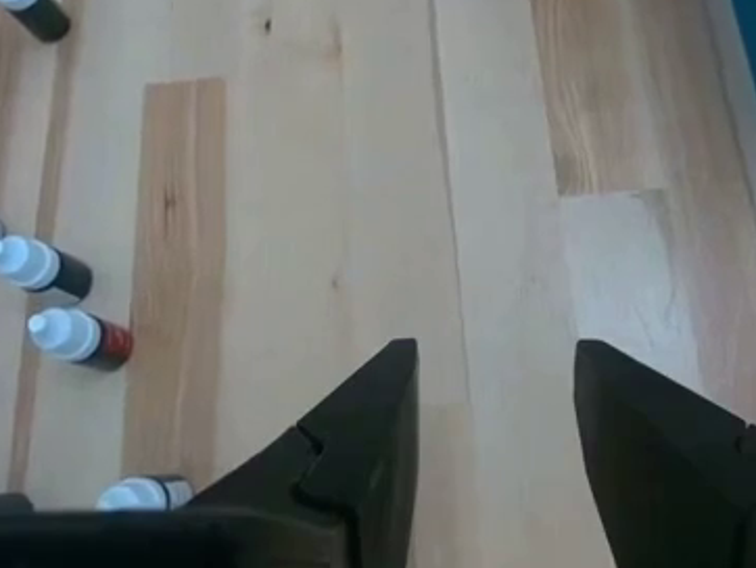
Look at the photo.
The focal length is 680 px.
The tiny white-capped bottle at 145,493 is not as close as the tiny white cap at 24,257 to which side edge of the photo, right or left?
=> Left.
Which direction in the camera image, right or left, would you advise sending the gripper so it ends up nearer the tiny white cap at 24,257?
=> Left.
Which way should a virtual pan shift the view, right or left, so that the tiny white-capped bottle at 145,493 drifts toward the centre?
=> Left.
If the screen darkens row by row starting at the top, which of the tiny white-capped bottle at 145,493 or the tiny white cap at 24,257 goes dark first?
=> The tiny white cap.
